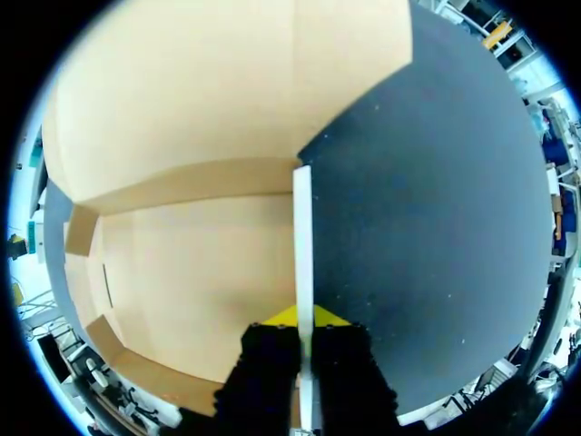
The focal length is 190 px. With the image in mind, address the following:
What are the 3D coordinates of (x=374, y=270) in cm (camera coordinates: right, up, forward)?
(4.2, -2.2, 10.5)

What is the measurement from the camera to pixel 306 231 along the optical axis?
69mm

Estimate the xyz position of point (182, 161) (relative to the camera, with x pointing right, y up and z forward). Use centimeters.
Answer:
(-8.1, 4.8, 10.3)

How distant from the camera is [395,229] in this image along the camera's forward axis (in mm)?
105

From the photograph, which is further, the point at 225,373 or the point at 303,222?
the point at 225,373

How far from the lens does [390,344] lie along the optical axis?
0.107 metres

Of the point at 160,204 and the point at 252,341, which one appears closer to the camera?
the point at 252,341

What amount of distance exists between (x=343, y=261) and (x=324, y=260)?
1.1cm

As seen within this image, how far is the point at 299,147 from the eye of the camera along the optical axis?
0.103 metres

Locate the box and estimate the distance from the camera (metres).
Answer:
(201,253), 0.102 metres

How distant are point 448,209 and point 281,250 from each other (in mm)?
117

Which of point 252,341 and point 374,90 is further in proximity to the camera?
point 374,90

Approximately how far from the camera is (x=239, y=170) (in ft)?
0.340

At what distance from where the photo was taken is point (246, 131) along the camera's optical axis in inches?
4.04

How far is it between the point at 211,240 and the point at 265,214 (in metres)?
0.037

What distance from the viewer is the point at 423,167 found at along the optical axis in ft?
0.342

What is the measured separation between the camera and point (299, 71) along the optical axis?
0.102m

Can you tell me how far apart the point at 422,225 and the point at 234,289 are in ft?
0.402
